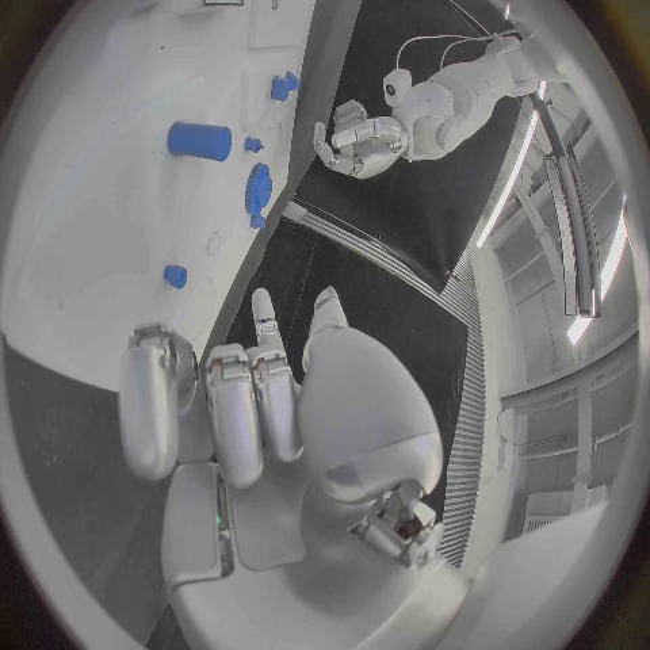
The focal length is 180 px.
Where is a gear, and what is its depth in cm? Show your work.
Position in the image: (257, 190)
Edges: (258, 164), (258, 228)
Size in pixels = 228 - 164 = 64 px
Actual size ≈ 7.7 cm
Depth = focal length * actual size / size in pixels = 180 * 7.7 / 64 = 21.7 cm
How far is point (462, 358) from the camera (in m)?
1.020
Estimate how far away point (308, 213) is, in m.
1.005
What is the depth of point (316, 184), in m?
0.874
